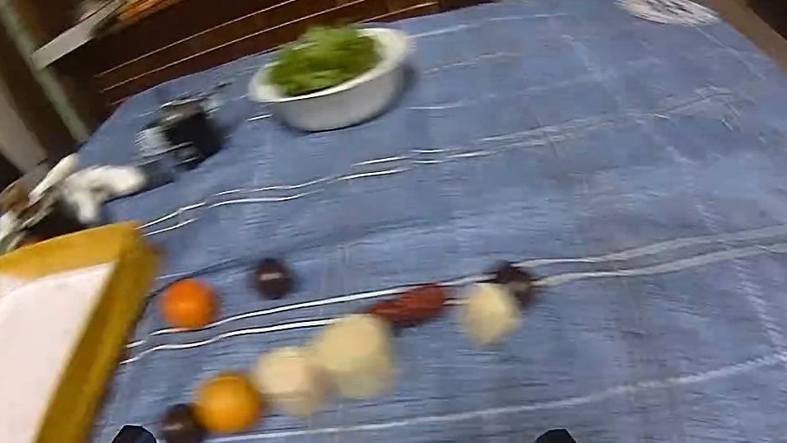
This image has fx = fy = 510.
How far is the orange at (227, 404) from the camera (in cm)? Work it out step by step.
Real size ≈ 2.9 cm
Endpoints: (214, 377), (240, 430)
Apparent size = √((240 − 214)² + (430 − 377)²) = 59 px
Depth = focal length × real size / apparent size = 510 × 2.9 / 59 = 25.1 cm
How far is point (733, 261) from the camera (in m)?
0.217
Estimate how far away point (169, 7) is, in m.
1.054
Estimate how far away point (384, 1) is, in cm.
101.5
